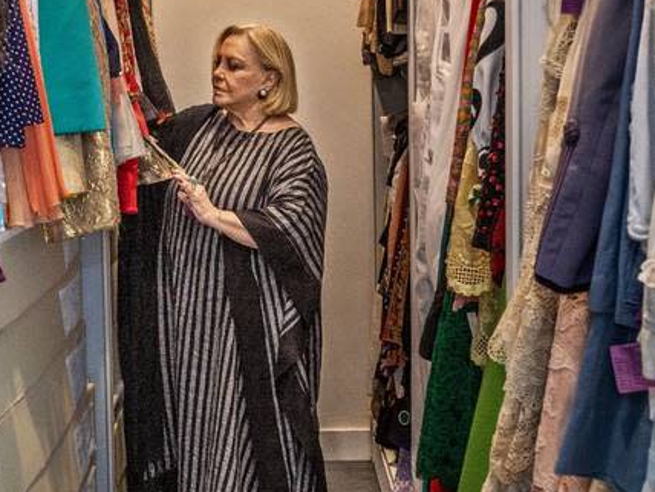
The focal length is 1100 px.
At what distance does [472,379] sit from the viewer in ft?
6.16

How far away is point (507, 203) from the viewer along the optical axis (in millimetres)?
1538

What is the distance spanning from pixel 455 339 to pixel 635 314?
829 mm

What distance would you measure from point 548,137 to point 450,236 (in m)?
0.53

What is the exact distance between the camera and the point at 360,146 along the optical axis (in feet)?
11.4

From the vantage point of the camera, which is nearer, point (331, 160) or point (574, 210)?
point (574, 210)

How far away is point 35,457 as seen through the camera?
1836 mm

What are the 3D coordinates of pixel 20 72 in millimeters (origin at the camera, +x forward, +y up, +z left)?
(1220, 197, 350)

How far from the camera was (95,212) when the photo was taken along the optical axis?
1.62 m

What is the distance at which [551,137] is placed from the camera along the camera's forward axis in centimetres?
132

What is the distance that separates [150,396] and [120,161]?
0.83m

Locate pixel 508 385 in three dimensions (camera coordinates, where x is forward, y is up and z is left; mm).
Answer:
(1356, -166, -216)

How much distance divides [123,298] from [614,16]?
5.72 ft

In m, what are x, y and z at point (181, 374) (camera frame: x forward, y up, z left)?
(2.56, -0.30, 0.34)

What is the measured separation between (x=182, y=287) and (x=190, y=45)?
3.69ft

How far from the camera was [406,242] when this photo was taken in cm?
278

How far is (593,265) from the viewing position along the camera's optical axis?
1.16 m

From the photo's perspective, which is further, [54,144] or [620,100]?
[54,144]

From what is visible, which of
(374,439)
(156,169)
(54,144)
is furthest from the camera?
(374,439)

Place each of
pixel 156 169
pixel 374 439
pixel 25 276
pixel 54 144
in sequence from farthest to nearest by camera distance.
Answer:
1. pixel 374 439
2. pixel 156 169
3. pixel 25 276
4. pixel 54 144

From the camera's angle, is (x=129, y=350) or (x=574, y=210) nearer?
(x=574, y=210)

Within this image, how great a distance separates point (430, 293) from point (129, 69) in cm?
81

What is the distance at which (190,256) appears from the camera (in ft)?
8.24
